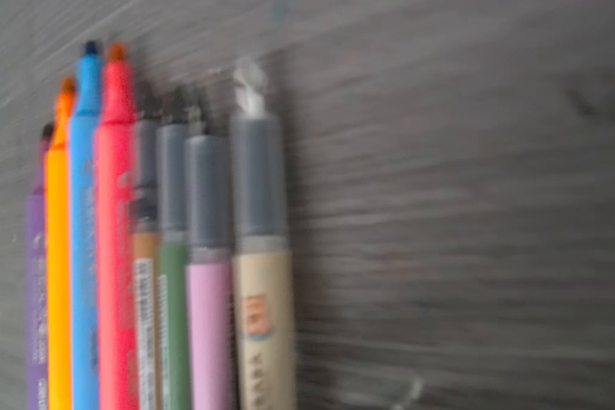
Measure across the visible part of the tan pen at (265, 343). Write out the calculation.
Physical size ≈ 1.3 cm
Opposite edges: (238, 344), (295, 342)
Apparent size = √((295 - 238)² + (344 - 342)²) = 57 px
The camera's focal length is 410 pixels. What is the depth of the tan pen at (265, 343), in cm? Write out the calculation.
Depth = focal length · physical size / apparent size = 410 · 1.3 / 57 = 9.4 cm
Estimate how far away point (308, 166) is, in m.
0.097
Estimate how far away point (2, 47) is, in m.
0.202
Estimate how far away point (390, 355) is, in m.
0.085
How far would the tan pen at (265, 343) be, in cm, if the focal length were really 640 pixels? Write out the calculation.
Depth = focal length · physical size / apparent size = 640 · 1.3 / 57 = 14.6 cm
